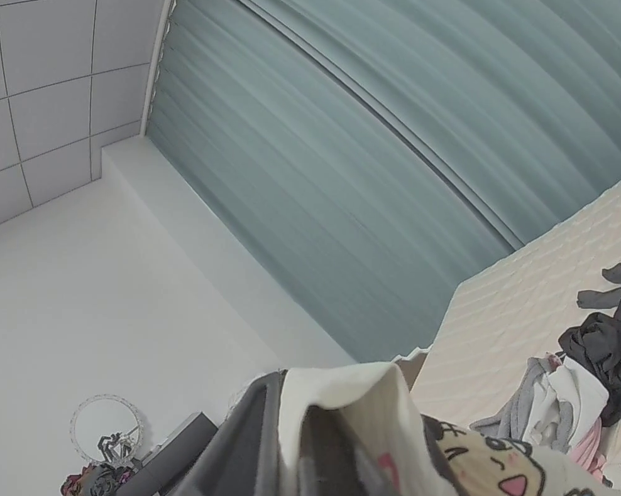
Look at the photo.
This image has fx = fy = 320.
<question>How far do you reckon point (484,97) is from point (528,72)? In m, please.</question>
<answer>0.204</answer>
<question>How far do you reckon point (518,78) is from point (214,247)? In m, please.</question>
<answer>2.266</answer>
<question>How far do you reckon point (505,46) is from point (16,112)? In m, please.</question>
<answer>2.734</answer>
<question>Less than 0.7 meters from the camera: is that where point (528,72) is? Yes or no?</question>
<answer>No</answer>
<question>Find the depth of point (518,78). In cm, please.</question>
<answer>106.8</answer>
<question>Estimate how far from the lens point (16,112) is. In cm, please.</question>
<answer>148.3</answer>
